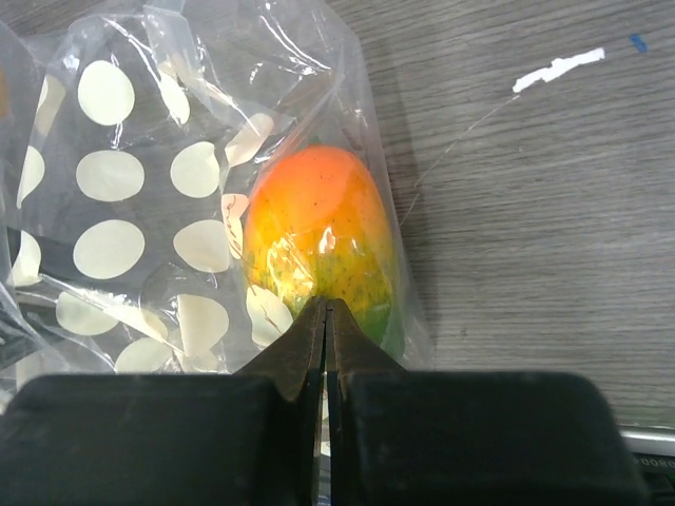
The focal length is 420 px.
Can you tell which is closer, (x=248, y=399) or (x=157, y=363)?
(x=248, y=399)

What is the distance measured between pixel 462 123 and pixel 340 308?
0.095 metres

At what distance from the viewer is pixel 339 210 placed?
148 mm

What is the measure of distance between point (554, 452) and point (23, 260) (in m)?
0.249

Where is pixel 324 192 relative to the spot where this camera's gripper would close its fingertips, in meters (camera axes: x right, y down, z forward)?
(-0.001, -0.041, 0.000)

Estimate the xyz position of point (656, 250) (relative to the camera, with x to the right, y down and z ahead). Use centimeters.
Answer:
(12.5, -0.3, 15.7)

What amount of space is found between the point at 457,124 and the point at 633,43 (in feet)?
0.208

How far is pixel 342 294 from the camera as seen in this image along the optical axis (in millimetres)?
145

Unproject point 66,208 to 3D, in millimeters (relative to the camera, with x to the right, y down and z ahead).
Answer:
(-153, -29, 237)

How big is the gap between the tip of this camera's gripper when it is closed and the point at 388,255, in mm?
31

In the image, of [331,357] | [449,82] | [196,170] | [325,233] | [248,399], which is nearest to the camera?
[248,399]

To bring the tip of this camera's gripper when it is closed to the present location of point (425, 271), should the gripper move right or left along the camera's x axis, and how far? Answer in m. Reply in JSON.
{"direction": "right", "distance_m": 0.045}

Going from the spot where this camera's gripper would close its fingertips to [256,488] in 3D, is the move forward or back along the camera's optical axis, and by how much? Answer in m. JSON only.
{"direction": "back", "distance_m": 0.114}

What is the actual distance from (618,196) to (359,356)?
131mm

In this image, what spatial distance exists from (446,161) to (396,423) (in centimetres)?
15.8

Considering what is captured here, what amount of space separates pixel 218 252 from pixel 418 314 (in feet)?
0.350

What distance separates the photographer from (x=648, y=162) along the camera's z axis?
151 millimetres

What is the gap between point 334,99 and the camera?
18.0 cm

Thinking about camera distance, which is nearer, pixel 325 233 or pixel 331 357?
pixel 331 357

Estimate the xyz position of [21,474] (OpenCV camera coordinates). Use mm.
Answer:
(-22, 16, 30)

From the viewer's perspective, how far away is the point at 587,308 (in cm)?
17.1

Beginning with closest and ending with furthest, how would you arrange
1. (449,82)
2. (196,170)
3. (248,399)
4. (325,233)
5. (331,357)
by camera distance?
1. (248,399)
2. (331,357)
3. (325,233)
4. (449,82)
5. (196,170)

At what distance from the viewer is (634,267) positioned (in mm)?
161

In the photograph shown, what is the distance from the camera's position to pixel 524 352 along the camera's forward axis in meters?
0.184

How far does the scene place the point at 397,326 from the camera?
16.3cm

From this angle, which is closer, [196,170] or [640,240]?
[640,240]

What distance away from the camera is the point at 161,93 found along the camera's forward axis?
20.8 cm
